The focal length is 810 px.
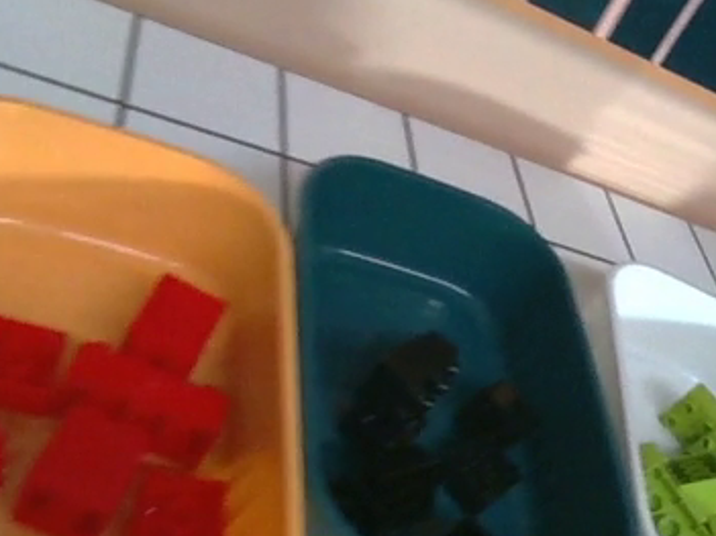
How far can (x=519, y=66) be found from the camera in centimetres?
62.2

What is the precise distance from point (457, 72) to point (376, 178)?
20.6cm

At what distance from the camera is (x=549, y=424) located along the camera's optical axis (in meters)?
0.42

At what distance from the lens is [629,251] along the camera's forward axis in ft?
2.13

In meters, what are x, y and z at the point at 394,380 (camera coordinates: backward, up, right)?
(-0.365, -0.051, 0.017)

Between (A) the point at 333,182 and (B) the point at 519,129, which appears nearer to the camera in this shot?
(A) the point at 333,182

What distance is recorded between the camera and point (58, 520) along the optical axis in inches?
11.65

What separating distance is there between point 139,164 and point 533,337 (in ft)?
0.76

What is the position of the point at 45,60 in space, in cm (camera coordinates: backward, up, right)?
(-49.2, 11.8, -17.8)

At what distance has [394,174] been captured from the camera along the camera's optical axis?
45.4 cm

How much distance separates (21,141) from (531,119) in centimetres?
41.2

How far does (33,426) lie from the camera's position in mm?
327

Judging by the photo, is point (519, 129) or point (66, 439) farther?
point (519, 129)

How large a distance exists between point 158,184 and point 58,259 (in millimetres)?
58

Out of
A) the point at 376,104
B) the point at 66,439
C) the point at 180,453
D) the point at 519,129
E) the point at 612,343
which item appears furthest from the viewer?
the point at 519,129

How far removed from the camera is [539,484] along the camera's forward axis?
410mm

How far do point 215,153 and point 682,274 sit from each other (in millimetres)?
401

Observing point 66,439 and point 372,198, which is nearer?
point 66,439

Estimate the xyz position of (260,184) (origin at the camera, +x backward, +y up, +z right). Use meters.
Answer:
(-0.501, 0.049, -0.058)

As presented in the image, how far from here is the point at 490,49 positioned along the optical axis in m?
0.61

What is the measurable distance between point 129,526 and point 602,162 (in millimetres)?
522

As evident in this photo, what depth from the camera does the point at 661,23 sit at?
23.86 inches

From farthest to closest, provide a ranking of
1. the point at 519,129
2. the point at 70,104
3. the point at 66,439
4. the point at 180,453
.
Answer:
the point at 519,129 → the point at 70,104 → the point at 180,453 → the point at 66,439
